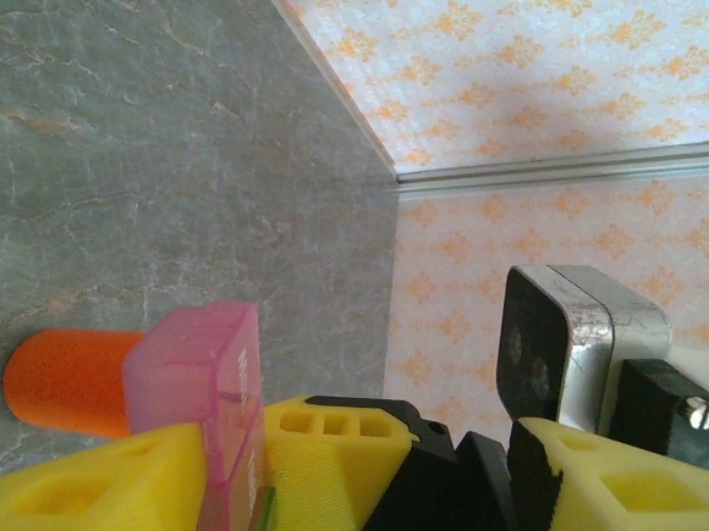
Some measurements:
camera range to the containers at (202, 390) (inches):
3.6
which nearer the spot at (72, 165) or the spot at (192, 198):
spot at (72, 165)
point-to-point distance the spot at (622, 184)–the spot at (199, 402) (inches):
33.0
